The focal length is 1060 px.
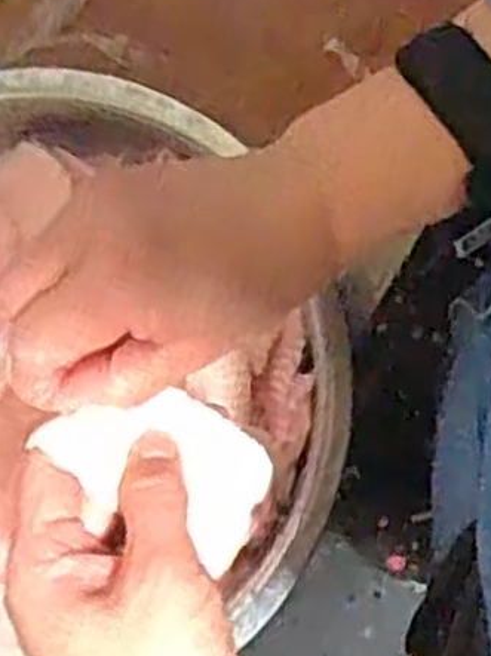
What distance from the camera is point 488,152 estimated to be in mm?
367

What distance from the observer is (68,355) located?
356 millimetres

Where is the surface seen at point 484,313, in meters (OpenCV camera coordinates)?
(0.092, -0.005, 0.402)

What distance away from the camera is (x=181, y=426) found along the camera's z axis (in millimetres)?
394

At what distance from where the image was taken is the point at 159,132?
0.502m

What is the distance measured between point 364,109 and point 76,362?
0.130m

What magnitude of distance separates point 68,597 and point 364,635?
1032 mm

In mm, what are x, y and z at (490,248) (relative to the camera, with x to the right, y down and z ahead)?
(96, -31, 408)

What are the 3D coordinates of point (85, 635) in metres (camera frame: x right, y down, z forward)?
(-0.049, 0.095, 0.340)

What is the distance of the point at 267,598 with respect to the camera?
1.511ft

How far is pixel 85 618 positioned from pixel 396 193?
16.9 cm

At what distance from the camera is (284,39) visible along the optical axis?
21.60 inches

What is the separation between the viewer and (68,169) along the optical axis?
0.525 meters

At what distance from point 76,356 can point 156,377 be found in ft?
0.105

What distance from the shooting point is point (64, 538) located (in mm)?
366

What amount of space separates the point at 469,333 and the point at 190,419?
0.114 metres

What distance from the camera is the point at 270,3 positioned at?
0.551 meters

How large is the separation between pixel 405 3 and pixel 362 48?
3.3 centimetres
